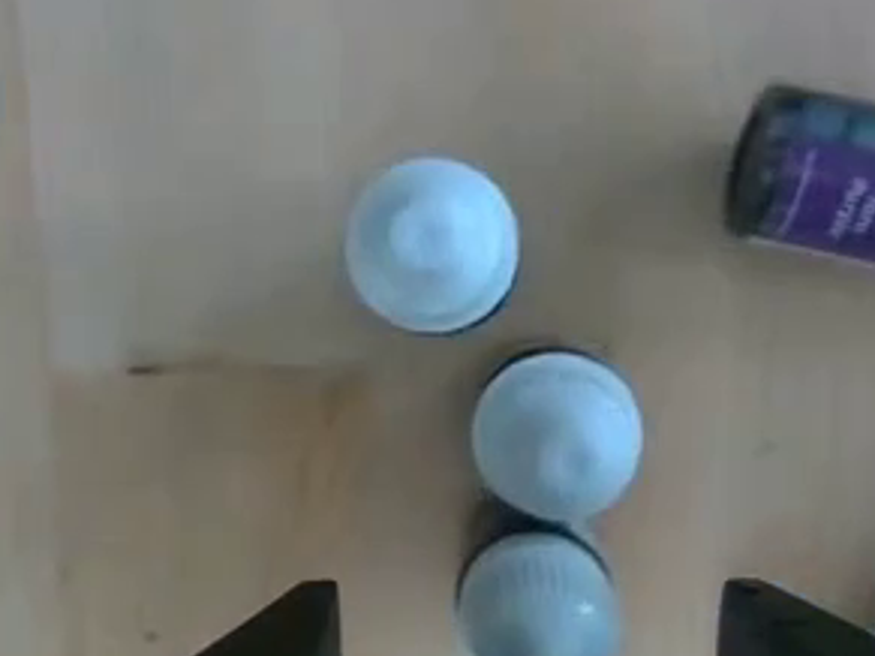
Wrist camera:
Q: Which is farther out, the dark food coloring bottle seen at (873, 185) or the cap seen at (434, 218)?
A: The dark food coloring bottle.
